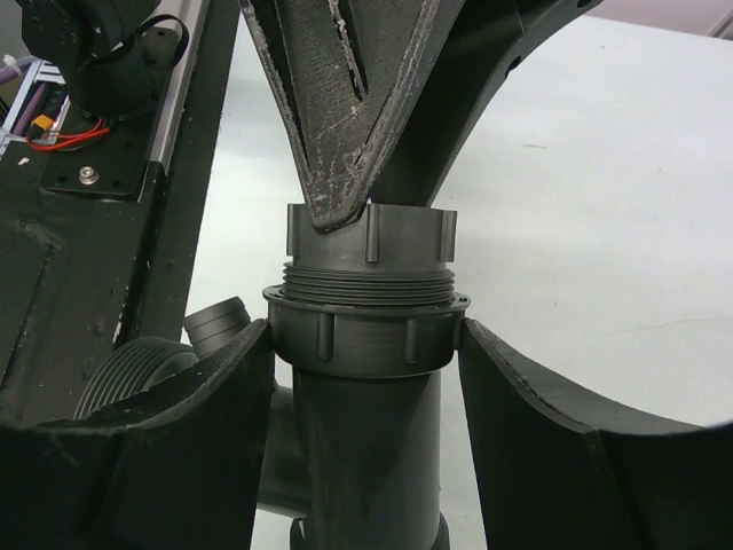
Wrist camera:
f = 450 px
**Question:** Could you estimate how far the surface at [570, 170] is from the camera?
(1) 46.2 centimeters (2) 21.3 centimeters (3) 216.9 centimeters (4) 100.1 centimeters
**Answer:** 1

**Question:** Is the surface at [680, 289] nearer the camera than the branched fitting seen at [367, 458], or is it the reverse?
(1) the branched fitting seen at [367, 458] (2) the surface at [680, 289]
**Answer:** 1

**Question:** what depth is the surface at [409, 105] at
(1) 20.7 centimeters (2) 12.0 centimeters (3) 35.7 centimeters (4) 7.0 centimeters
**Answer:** 2

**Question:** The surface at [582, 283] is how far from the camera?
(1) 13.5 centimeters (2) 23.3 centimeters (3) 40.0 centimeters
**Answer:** 3

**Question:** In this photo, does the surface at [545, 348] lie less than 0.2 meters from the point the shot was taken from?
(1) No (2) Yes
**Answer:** 1

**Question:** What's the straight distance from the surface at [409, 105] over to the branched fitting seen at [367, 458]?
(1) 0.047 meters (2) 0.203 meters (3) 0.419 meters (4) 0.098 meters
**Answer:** 4

